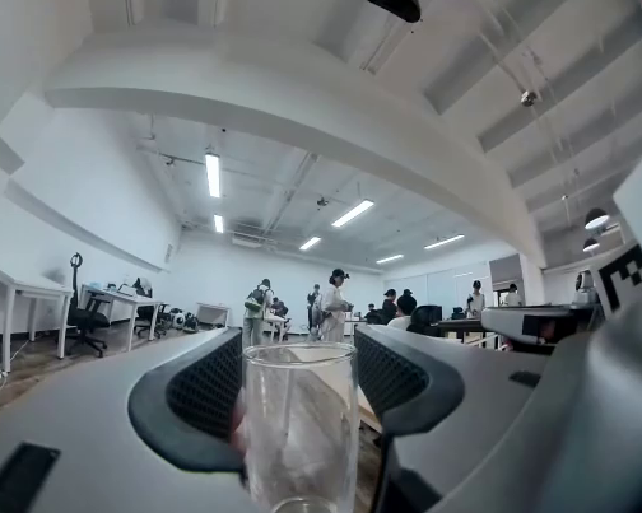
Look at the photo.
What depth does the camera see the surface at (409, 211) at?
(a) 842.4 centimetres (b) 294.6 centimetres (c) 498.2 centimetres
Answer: c
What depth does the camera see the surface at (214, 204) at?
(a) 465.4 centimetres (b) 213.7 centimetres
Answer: a
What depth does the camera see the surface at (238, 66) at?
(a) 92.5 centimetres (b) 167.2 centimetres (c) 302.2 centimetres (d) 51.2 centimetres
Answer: a
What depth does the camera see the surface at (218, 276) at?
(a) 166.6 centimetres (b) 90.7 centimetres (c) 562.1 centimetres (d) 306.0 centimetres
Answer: c
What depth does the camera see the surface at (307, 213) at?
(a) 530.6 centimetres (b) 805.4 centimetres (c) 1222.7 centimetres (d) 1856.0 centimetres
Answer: a
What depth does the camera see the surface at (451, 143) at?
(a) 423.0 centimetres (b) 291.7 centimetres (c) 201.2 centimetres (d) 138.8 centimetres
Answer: c
